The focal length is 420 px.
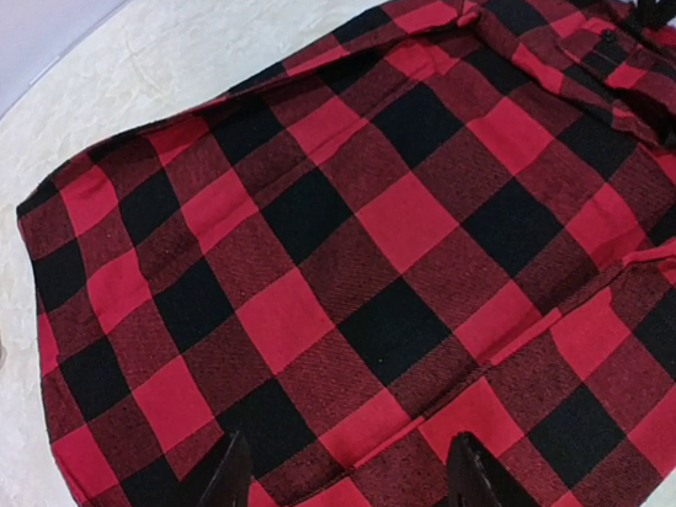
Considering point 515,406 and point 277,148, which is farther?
point 277,148

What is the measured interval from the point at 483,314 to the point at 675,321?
0.365ft

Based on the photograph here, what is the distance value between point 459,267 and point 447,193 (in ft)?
0.135

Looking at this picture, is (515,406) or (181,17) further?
(181,17)

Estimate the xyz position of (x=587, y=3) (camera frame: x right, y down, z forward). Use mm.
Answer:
(189, -188, 238)

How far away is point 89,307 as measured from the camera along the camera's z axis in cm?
22.7

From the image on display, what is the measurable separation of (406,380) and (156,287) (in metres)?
0.148

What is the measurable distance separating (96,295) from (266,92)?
16.9 centimetres

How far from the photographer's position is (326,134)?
0.787ft

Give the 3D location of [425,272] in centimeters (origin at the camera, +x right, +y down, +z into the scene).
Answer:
(4.3, 1.0, 20.5)

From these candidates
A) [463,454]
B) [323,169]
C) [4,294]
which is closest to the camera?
[463,454]

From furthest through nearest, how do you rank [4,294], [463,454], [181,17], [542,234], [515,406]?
[181,17] > [4,294] > [542,234] > [515,406] > [463,454]

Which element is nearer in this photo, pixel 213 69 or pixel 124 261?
pixel 124 261

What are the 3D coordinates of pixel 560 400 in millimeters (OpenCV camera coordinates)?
(107, 72, 174)

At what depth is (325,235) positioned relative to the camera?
8.67 inches

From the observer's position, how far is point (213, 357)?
8.28 inches

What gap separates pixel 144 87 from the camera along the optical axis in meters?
0.284

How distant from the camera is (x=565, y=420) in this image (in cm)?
17.1

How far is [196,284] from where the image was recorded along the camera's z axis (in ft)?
0.737

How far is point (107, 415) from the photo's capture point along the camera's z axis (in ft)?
0.677

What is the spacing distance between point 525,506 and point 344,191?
18.4 centimetres

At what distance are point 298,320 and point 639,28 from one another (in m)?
0.303

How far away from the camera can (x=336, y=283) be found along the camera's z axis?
8.27 inches
